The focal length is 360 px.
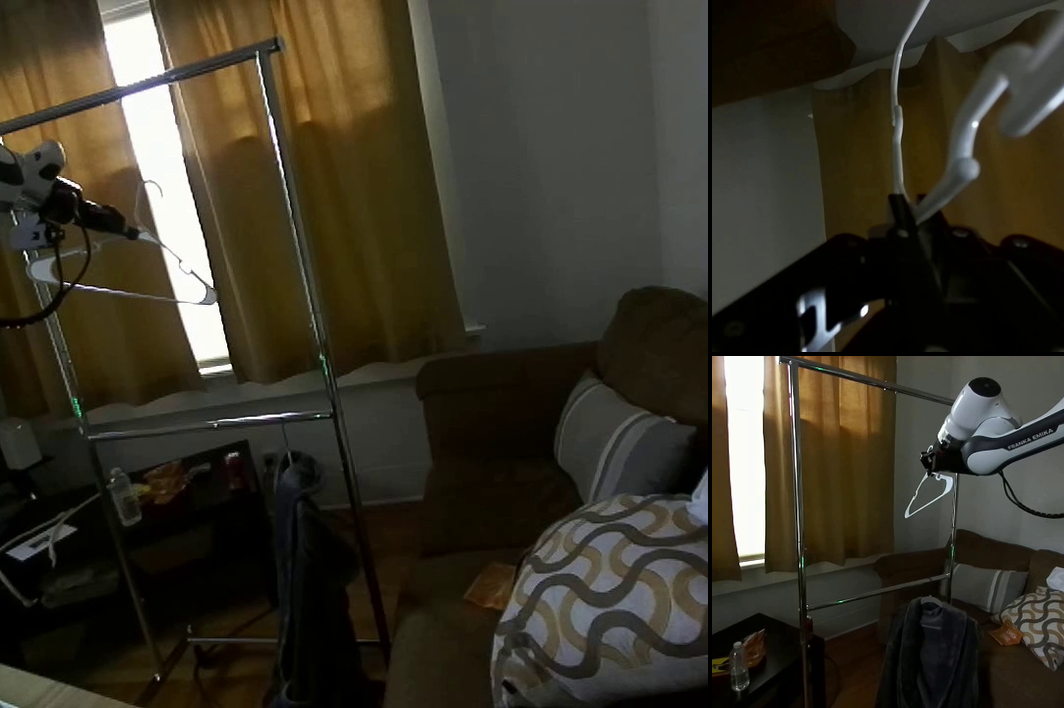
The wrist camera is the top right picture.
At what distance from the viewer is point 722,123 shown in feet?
5.834

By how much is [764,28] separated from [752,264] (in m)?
1.033

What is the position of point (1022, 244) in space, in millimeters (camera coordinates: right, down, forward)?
(44, 23, 125)

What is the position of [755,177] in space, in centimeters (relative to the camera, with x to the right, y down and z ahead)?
(-64.0, 0.6, 167.2)

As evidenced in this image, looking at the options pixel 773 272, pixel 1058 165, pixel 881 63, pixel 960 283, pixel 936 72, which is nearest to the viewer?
pixel 960 283

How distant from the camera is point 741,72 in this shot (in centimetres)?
125.4

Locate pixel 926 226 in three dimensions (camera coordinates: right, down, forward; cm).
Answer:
(1.5, 2.1, 14.7)

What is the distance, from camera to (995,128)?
3.928 feet

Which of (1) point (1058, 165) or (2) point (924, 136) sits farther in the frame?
(2) point (924, 136)

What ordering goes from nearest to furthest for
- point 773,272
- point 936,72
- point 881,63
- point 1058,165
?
point 1058,165 → point 936,72 → point 881,63 → point 773,272

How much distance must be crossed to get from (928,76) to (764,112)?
84.7cm

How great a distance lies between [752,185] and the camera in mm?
1671

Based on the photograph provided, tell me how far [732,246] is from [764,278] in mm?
237

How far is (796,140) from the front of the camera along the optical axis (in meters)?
1.632

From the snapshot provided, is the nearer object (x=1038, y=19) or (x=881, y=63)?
(x=1038, y=19)

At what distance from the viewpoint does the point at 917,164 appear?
1.289 metres

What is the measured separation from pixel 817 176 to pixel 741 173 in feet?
1.414

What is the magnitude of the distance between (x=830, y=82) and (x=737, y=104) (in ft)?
2.055

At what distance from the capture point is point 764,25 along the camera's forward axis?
116.7 cm

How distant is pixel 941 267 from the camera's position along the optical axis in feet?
0.434

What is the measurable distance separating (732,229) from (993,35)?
138.6cm

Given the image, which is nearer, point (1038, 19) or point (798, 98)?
point (1038, 19)

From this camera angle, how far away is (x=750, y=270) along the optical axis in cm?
160.0
